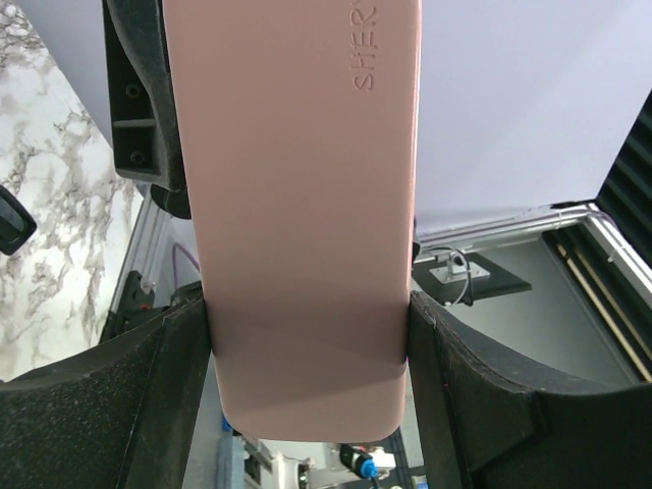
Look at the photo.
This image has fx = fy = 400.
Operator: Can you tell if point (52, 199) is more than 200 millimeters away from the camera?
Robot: Yes.
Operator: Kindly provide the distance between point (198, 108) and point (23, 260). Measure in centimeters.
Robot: 43 centimeters.
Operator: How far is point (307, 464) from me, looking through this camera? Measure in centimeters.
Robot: 111 centimeters.
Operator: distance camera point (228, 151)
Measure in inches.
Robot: 4 inches.
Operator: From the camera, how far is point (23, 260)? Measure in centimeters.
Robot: 42 centimeters.
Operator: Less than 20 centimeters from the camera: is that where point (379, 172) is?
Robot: Yes.
